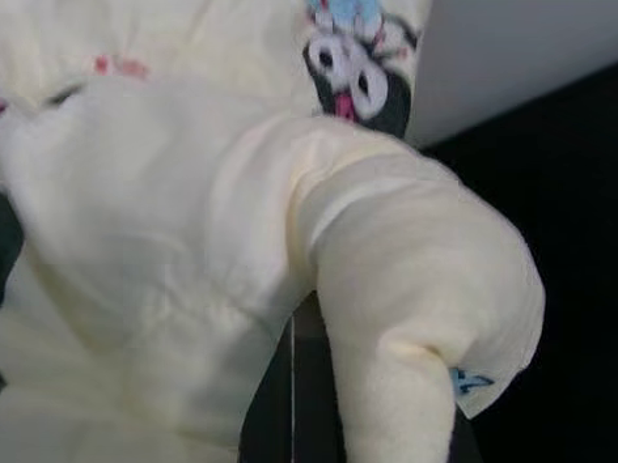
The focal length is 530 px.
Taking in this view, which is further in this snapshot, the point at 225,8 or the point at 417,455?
the point at 225,8

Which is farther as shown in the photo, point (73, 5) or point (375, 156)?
point (73, 5)

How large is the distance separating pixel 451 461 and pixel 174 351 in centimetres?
7.4

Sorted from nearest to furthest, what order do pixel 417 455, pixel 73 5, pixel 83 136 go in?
pixel 417 455, pixel 83 136, pixel 73 5

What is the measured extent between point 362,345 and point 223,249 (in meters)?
0.05

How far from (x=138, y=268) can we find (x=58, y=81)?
21.3 cm

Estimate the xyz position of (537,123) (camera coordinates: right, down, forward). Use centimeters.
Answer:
(39.3, -18.6, 91.6)

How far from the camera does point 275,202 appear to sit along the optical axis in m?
0.11

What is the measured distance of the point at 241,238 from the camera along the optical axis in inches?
4.46

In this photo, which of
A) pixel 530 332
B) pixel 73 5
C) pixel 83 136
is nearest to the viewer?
pixel 530 332

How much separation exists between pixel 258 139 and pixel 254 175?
0.01 metres

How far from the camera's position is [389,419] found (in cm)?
6.3

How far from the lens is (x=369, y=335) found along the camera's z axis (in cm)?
7.0

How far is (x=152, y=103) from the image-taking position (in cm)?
13.8

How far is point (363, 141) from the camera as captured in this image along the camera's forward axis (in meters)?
0.12

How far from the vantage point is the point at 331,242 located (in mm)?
94

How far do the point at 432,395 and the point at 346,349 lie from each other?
13mm

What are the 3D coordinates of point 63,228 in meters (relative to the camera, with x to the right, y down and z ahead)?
(-0.064, -0.001, 0.133)

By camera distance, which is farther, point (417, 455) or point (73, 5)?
point (73, 5)

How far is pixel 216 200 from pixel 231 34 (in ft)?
1.03

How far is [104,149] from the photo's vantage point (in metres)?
0.14

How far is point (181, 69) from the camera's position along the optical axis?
352 millimetres

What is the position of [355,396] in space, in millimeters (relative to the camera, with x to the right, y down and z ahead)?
(6, 21, 66)
